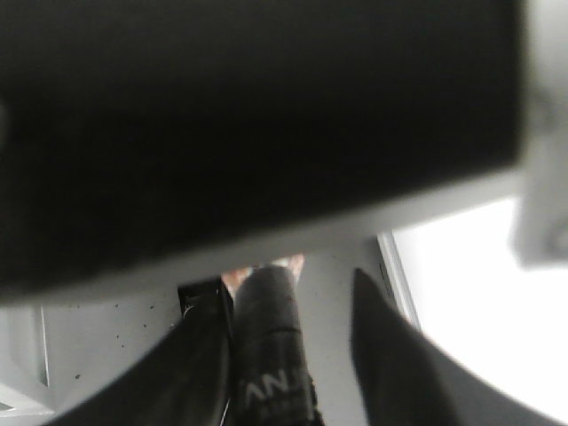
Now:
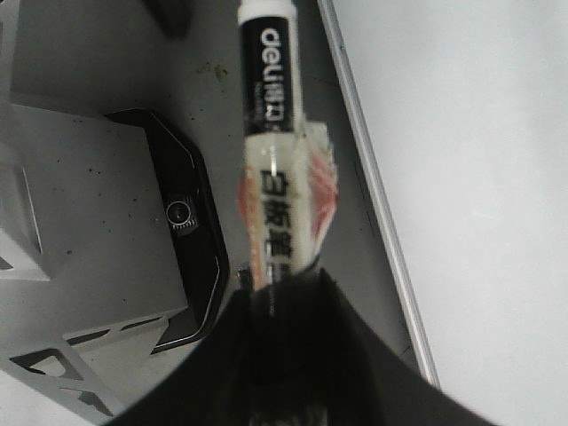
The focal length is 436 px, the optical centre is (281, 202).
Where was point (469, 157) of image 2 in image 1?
[522, 321]
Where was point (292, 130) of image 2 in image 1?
moved
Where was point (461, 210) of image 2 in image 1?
[516, 380]
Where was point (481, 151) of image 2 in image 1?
[537, 317]
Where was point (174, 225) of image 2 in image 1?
hidden
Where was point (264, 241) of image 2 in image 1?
moved
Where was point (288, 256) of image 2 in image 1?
moved
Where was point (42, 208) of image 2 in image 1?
[55, 329]
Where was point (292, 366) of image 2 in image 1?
on the gripper
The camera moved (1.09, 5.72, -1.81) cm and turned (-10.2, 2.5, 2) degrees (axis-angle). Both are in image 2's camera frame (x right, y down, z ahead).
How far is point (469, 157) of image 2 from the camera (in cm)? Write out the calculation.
In image 1: (522, 321)
Lens distortion: small
Corrected for the turn = (522, 321) rotated by (10.2, -2.5, -2) degrees = (494, 231)
Parallax in y = 231 − 157 = 74 px
Pixels from centre = 231 − 202 = 29 px
Depth = (focal length × move down − pixels from centre × move ahead) ÷ parallax = (436 × 5.72 − 29 × (-1.81)) ÷ 74 = (2493.92 − (-52.49)) ÷ 74 = 2546.41 ÷ 74 = 34.4 cm
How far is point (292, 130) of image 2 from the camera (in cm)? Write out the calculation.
In image 1: it moved, so can't triangulate
Depth ≈ 11.0 cm
